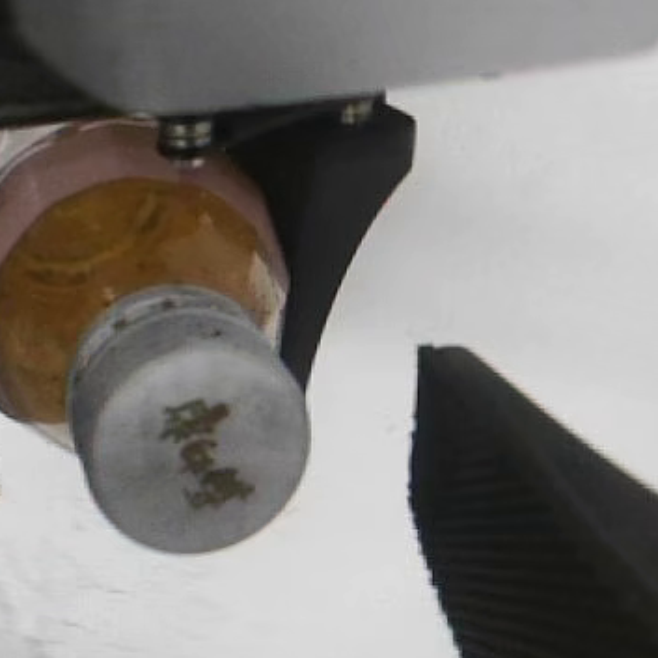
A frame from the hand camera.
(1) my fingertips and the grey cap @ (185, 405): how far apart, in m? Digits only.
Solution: 0.010
